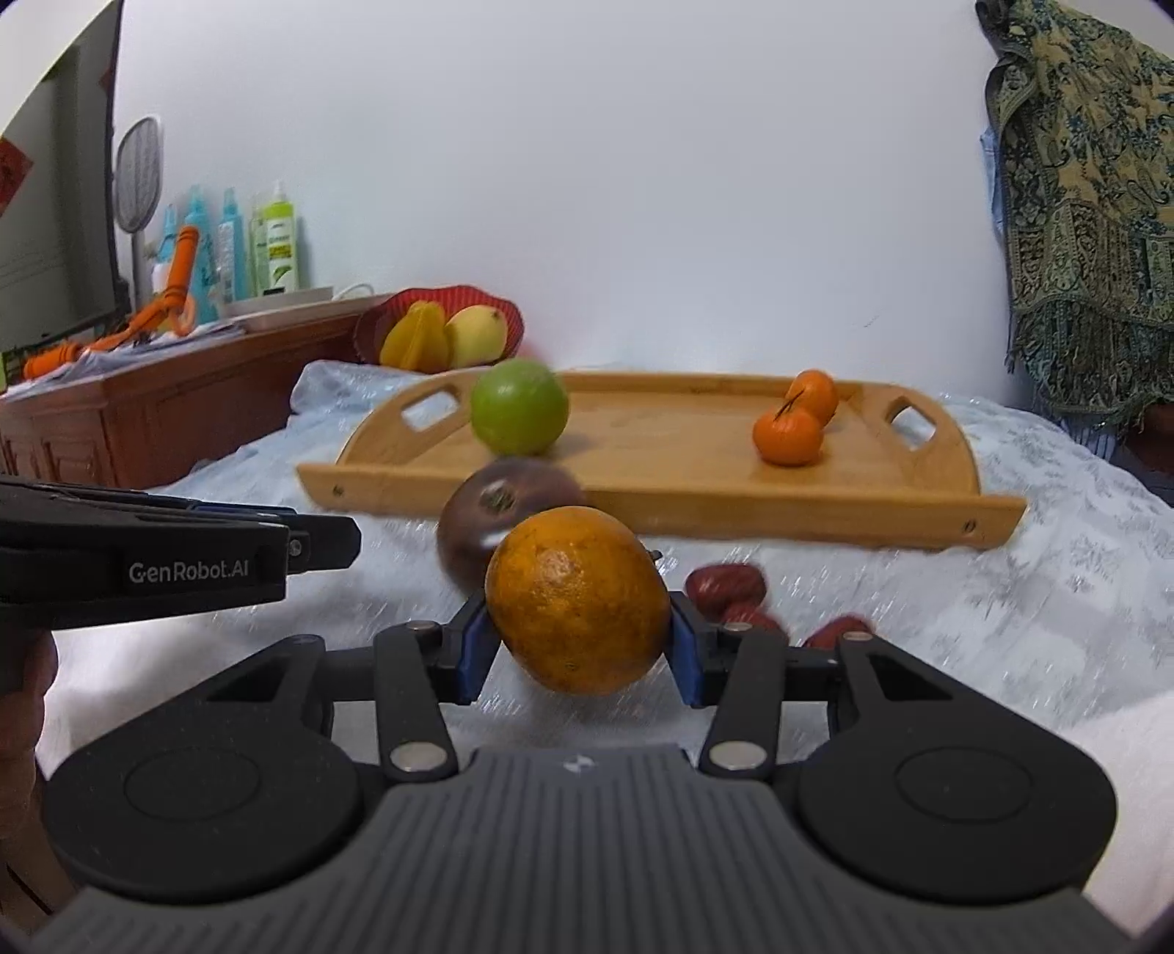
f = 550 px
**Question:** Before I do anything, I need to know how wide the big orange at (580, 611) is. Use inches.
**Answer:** 1.5

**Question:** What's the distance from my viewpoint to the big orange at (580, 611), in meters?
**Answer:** 0.111

